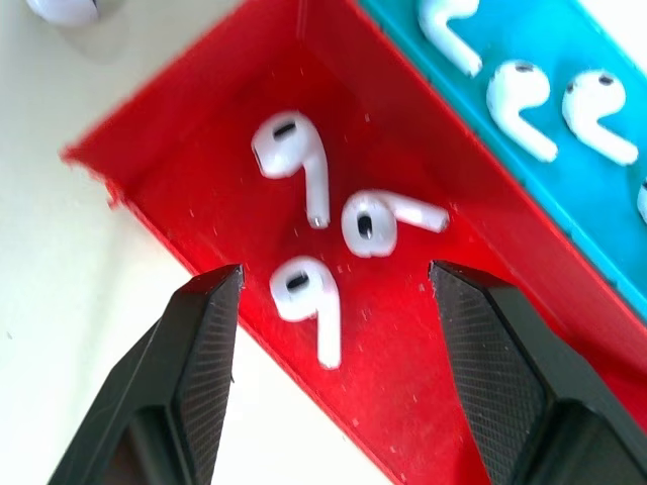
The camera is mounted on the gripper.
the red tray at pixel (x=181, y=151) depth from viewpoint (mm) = 121
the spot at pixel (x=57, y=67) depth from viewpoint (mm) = 121
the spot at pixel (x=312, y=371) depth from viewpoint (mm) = 121
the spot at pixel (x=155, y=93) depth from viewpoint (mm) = 95
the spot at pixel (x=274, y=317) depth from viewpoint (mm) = 122
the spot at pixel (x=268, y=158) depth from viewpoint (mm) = 114
